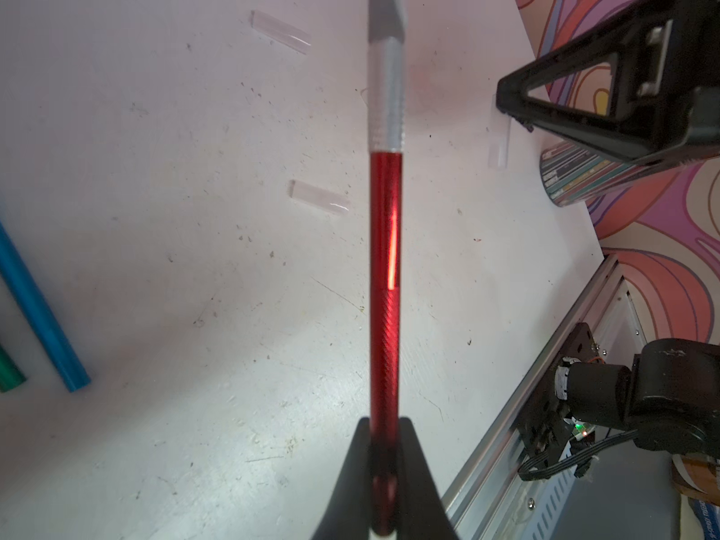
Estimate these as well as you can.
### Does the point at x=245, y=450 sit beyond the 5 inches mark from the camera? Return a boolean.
true

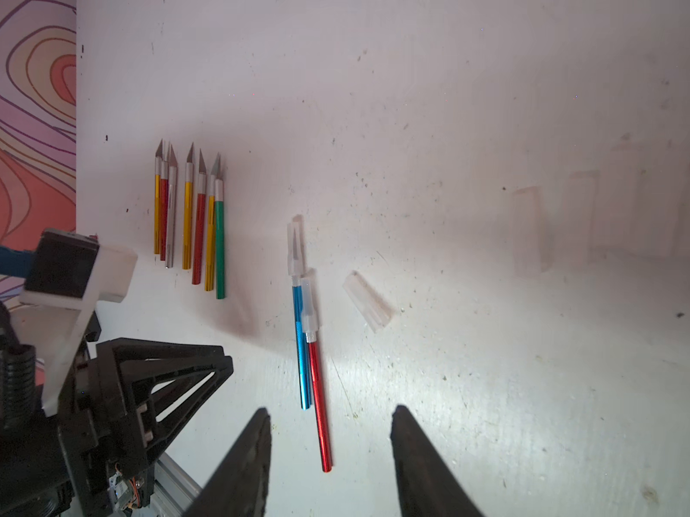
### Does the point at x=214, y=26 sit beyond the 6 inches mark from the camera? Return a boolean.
true

